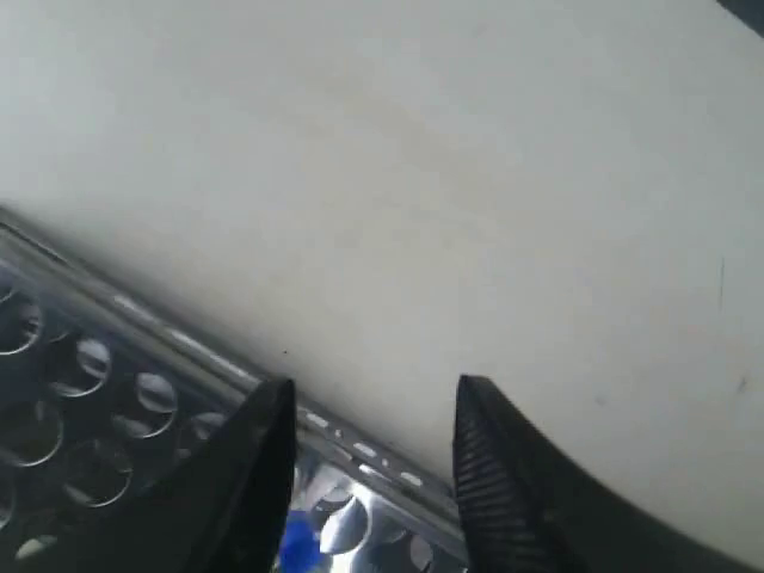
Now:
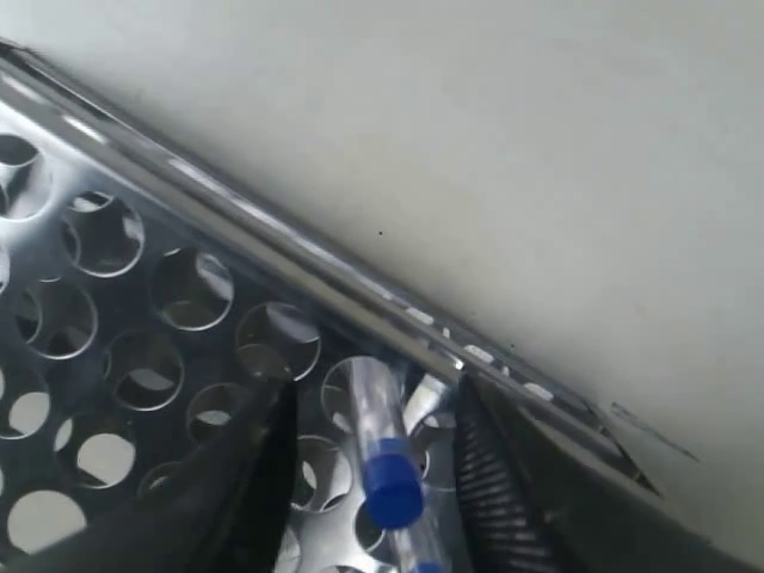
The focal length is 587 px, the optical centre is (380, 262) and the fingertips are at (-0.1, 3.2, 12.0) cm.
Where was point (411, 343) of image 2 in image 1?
[312, 440]
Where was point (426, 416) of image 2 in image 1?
[323, 495]
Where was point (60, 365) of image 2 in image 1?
[28, 471]
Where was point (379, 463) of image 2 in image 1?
[290, 527]
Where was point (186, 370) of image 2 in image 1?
[133, 473]
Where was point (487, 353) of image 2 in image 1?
[370, 450]
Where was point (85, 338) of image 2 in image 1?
[51, 447]
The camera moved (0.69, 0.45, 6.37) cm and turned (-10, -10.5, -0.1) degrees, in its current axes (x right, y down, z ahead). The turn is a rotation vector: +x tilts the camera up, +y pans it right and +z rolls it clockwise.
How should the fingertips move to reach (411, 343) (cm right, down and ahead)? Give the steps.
Same point in image 1: (312, 440)
Lens distortion: small, but the shift is too small to rely on once the turn is undone
Estimated depth ≈ 15.1 cm
Right of the camera = (x − centre x) × depth / focal length = (411 − 380) × 15.1 / 587 = 0.8 cm
Down from the camera = (y − centre y) × depth / focal length = (343 − 262) × 15.1 / 587 = 2.1 cm
From the fingertips = (right, down, depth) − fingertips = (0.8, 2.1, 15.1) − (-0.1, 3.2, 12.0) = (0.9, -1.1, 3.1) cm
If I closed now, would that point be between the fingertips? no
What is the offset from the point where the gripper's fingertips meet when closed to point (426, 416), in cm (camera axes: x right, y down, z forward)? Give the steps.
Same point in image 1: (323, 495)
Lens distortion: small
Without the rotation = (323, 495) rotated by (10, 10.5, 0.1) degrees = (431, 383)
Shift in y = 383 − 416 = -33 px
Pixels from centre = 383 − 262 = 121 px
Depth = (focal length × move down − pixels from centre × move ahead) / shift = (587 × 0.45 − 121 × 6.37) / (-33) = (264.15 − 770.77) / (-33) = -506.62 / (-33) = 15.4 cm
Right of the camera = (x − centre x) × depth / focal length = (426 − 380) × 15.4 / 587 = 1.2 cm
Down from the camera = (y − centre y) × depth / focal length = (416 − 262) × 15.4 / 587 = 4.0 cm
From the fingertips = (right, down, depth) − fingertips = (1.2, 4.0, 15.4) − (-0.1, 3.2, 12.0) = (1.3, 0.8, 3.4) cm
If I closed now, would that point be between the fingertips? no
